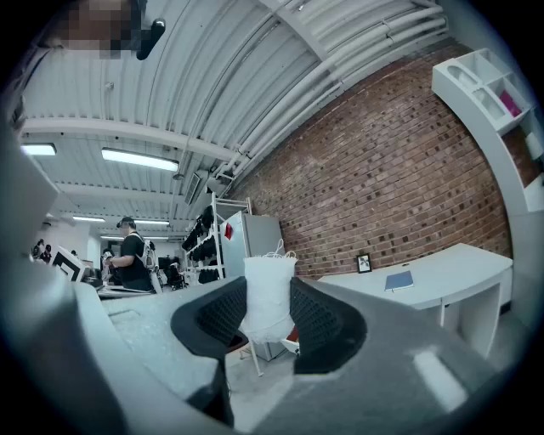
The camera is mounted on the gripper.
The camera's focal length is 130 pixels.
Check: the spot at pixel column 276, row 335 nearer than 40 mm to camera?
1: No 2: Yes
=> 1
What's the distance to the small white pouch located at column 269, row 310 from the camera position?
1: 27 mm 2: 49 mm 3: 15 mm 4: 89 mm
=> 4
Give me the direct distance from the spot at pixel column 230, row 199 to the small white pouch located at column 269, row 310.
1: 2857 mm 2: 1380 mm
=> 1
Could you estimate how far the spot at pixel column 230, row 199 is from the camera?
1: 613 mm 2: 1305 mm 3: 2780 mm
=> 3
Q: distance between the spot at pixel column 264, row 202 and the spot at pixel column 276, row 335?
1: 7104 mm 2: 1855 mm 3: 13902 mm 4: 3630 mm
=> 2
